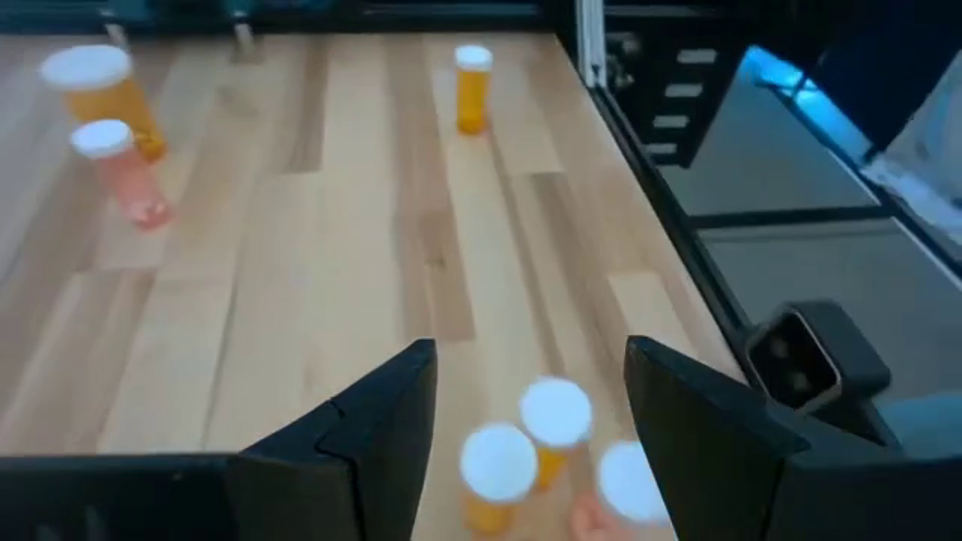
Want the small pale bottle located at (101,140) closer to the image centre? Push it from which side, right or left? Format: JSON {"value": "left"}
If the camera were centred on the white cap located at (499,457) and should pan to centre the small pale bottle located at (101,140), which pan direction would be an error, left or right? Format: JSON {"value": "right"}
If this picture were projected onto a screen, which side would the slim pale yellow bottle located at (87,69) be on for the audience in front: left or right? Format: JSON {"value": "left"}
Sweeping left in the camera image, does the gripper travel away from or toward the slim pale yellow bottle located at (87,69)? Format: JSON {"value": "toward"}
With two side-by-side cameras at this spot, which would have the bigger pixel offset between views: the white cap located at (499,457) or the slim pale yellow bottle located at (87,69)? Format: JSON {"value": "the white cap"}
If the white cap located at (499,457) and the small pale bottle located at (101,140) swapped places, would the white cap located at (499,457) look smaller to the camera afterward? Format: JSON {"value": "yes"}
